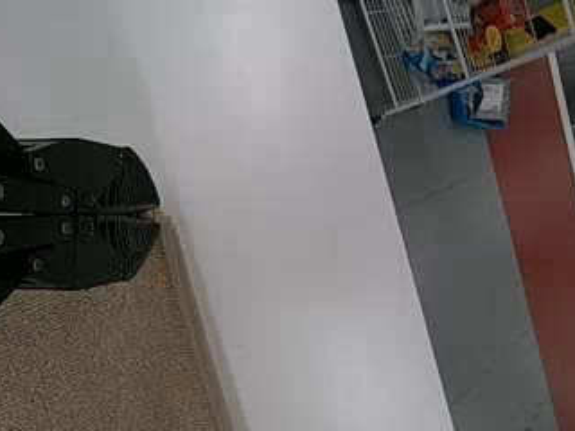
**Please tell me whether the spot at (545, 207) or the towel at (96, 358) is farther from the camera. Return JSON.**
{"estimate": "spot at (545, 207)"}

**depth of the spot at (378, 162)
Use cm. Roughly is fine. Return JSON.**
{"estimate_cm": 32}

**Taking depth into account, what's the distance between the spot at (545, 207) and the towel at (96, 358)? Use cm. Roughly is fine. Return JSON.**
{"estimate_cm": 245}

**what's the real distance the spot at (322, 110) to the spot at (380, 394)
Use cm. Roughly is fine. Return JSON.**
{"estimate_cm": 22}

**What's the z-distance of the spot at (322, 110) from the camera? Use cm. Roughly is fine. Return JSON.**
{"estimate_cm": 29}

